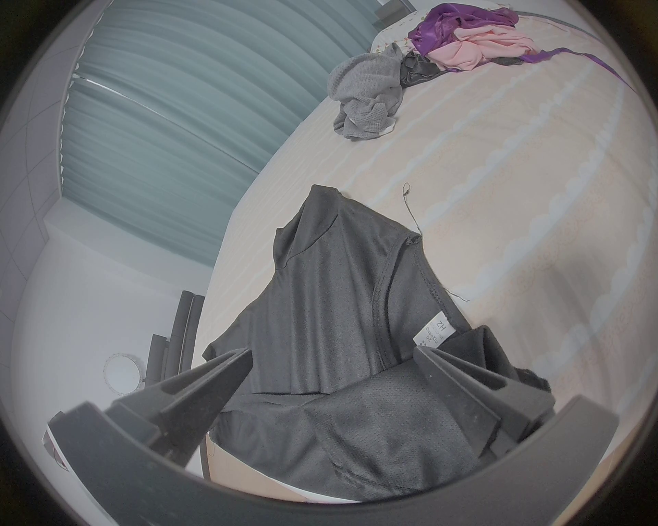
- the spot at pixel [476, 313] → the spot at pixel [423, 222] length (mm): 95
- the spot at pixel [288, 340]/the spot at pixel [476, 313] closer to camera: spot at pixel [476, 313]
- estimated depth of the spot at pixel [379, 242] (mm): 180
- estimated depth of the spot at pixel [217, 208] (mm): 1631
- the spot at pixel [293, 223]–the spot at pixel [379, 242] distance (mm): 190
